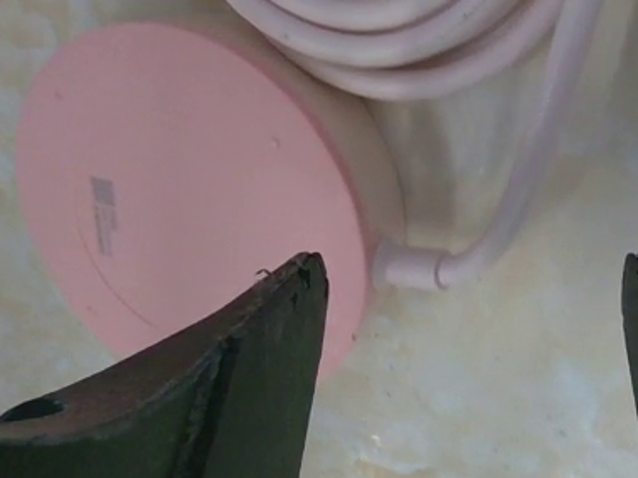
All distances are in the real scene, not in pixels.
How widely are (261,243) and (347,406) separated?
0.077m

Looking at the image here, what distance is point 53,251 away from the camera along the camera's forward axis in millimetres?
229

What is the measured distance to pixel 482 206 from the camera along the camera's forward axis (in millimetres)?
184

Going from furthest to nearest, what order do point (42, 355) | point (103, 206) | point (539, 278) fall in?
point (42, 355), point (103, 206), point (539, 278)

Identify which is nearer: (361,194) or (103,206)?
(361,194)

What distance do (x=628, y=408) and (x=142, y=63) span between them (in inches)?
6.01

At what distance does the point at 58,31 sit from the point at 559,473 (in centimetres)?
19.9

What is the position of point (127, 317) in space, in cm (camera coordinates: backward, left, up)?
(-22.5, 5.3, -2.2)

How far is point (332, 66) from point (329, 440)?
0.135 meters

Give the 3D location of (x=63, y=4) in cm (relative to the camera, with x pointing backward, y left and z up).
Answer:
(-22.9, 7.4, 7.0)

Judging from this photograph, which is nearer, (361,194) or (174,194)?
(361,194)

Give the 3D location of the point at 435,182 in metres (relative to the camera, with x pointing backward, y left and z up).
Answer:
(-0.188, -0.030, 0.015)

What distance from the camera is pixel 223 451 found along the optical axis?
9.4 centimetres

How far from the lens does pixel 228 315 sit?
4.58 inches

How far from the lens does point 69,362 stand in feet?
1.013

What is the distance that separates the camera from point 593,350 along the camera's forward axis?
18.5cm

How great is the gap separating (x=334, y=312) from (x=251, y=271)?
2.4 cm

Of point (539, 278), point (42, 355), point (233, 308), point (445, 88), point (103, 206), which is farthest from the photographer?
point (42, 355)

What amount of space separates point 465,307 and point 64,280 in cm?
11.7

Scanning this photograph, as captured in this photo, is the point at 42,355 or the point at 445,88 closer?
the point at 445,88

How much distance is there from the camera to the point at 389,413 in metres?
0.233

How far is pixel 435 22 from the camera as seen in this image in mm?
150

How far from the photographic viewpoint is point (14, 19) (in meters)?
0.242
